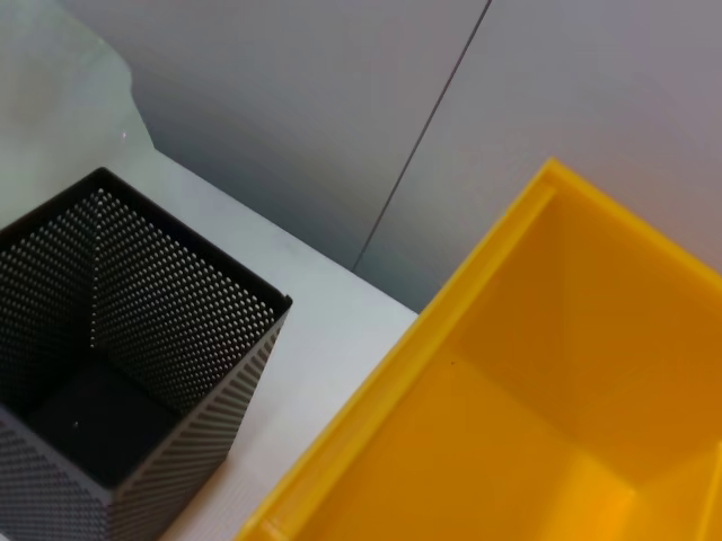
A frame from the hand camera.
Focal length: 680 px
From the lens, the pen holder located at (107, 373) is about 27.7 centimeters away.
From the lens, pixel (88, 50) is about 31.2 centimeters away.
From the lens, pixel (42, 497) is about 17.8 centimeters away.
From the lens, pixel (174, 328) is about 23.7 centimeters away.
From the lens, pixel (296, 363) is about 31.1 centimeters away.
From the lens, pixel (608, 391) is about 29.0 centimeters away.
